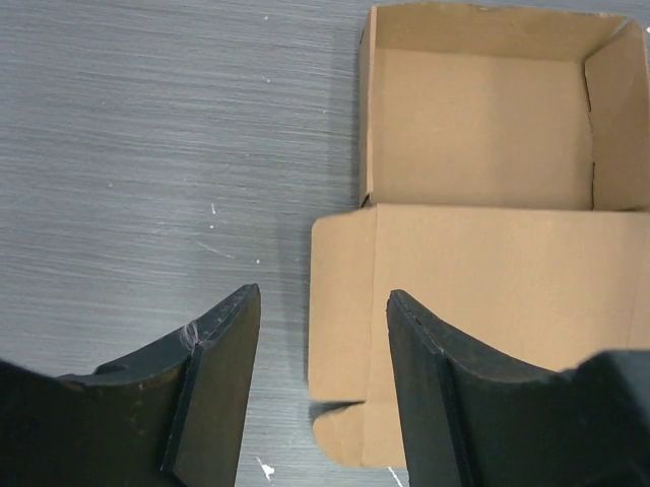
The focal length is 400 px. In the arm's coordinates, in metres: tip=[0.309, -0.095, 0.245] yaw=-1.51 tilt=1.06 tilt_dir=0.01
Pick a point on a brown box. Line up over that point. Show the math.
Brown box: at (513, 111)
Where the gripper would land: (299, 304)
Error right in the image: about 0.225 m
Error up in the image: about 0.208 m
Image right, in the arm's axes = (cos(yaw), sin(yaw)) = (cos(-1.51), sin(-1.51)) = (0.061, -0.998)
Image up, in the arm's axes = (-sin(yaw), cos(yaw)) = (0.998, 0.061)
Move = error right * image right + error up * image up = 0.225 * (0.061, -0.998) + 0.208 * (0.998, 0.061) = (0.221, -0.212) m
Goal = tip + move = (0.309, -0.095) + (0.221, -0.212) = (0.530, -0.307) m
Length of the move = sqrt(0.221^2 + (-0.212)^2) = 0.306 m
Lined up before moving (within 0.02 m)? 0.306 >= 0.02, so no
